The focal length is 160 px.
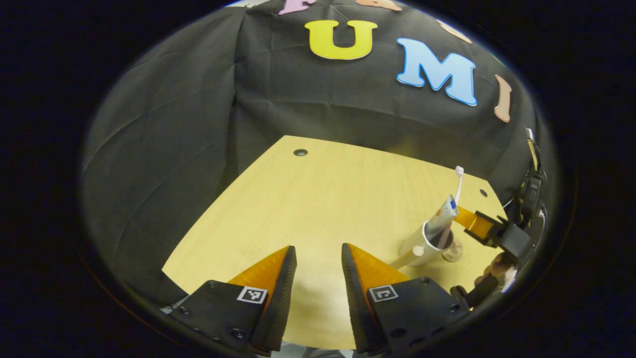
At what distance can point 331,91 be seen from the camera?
629mm

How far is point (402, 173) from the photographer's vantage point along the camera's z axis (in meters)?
0.552

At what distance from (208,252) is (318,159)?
0.504 meters

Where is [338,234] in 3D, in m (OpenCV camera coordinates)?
(0.048, 0.145, 0.347)

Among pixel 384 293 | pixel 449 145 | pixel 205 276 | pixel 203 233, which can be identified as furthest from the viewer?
pixel 449 145

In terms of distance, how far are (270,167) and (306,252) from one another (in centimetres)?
35.3

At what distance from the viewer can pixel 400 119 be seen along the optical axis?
0.605 meters

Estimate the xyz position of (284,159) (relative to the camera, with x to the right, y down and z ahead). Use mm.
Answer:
(-125, -91, 577)

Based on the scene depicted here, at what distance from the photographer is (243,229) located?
0.336 m

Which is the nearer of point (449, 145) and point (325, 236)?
point (325, 236)

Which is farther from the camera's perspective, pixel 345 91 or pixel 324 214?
pixel 345 91

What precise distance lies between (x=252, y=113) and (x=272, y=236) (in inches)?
29.87

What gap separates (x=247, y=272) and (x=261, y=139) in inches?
34.62

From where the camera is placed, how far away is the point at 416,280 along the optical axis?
65 millimetres

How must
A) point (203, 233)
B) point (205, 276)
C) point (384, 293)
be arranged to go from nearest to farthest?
point (384, 293), point (205, 276), point (203, 233)

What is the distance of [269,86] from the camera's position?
0.649 metres

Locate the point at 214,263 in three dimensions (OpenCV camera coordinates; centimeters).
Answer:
(-23.2, 21.1, 24.8)

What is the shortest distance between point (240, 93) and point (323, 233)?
2.910 feet

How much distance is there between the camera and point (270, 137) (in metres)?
0.835

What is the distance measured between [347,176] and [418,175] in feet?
1.036

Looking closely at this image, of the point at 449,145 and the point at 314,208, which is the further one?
the point at 449,145

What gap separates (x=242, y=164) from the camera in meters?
0.953

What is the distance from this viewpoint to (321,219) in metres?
0.380
